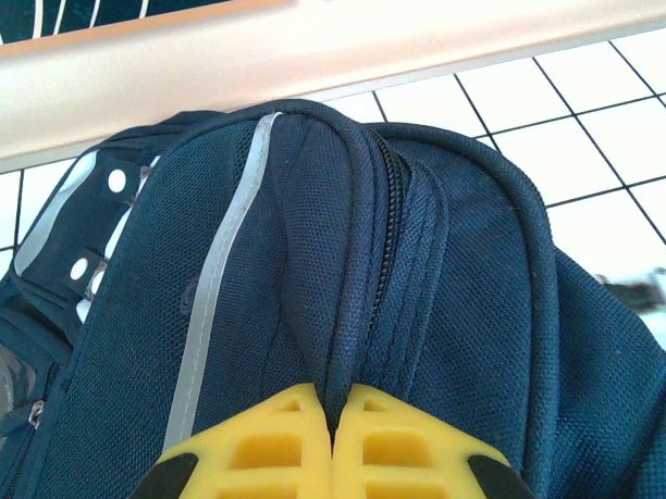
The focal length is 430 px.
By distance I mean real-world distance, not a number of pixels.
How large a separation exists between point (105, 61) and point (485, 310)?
459 millimetres

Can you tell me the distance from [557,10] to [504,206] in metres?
0.528

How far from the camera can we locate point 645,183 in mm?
427

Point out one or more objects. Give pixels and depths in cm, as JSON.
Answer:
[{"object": "zipper", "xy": [384, 236], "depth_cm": 10.0}]

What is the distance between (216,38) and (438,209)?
0.408m

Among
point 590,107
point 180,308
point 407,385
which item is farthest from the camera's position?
point 590,107

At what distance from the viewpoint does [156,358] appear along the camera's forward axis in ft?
0.404

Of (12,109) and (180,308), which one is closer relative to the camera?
(180,308)

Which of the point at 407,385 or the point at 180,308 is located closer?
the point at 407,385

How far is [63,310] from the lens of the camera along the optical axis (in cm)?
27.9

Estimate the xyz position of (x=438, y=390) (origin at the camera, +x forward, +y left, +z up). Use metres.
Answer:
(0.097, -0.024, -0.032)

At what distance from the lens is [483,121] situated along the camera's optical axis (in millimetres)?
471

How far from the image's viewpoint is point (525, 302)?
9.7cm

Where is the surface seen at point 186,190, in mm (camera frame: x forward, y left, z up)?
(136, 47, 19)

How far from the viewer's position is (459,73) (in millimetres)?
506

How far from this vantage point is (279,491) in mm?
58

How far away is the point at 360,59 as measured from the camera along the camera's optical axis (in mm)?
492

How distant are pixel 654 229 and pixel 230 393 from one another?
1.448 feet
